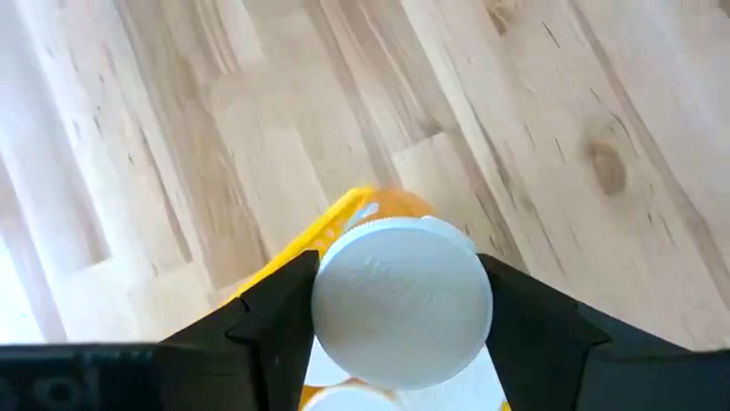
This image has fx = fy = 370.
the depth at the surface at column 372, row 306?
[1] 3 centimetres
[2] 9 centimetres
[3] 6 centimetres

2

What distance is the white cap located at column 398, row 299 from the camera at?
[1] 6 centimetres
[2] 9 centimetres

2

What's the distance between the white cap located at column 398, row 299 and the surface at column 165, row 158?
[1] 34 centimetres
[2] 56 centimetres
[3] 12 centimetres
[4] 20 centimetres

4

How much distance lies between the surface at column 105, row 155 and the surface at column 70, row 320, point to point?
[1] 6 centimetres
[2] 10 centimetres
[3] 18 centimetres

2

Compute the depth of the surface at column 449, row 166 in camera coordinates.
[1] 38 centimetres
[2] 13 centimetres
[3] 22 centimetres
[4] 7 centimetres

3

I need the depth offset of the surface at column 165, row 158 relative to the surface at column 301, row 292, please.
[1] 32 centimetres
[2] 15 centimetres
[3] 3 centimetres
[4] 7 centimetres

2

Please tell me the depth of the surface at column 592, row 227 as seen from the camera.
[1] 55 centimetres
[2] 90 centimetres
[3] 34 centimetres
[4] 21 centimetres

4

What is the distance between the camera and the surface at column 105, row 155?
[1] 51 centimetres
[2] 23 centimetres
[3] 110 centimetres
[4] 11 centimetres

2

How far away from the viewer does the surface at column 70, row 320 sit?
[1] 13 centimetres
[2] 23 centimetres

2

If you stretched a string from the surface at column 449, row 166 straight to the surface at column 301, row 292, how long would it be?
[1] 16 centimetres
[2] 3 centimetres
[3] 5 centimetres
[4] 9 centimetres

1

